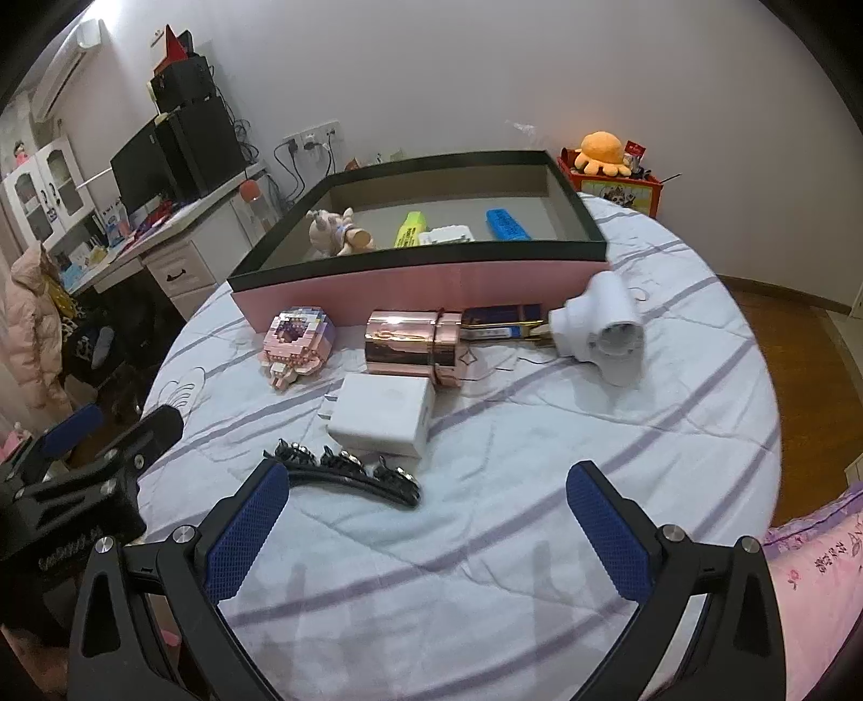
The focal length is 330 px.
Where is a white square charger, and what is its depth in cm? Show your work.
Pixel: (386, 411)
Edges: (373, 453), (381, 375)
Apparent span = √((381 - 373)² + (453 - 375)²) = 78 px
True span ≈ 4.3 cm
Depth = focal length × true span / apparent span = 330 × 4.3 / 78 = 18.2 cm
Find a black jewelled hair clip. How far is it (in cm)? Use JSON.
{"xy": [351, 474], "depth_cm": 15.9}
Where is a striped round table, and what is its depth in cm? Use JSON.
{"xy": [539, 511], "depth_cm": 13.7}
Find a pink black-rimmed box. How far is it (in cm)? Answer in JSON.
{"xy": [432, 269], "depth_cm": 20.2}
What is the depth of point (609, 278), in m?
0.167
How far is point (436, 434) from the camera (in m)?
0.176
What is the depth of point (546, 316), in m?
0.205
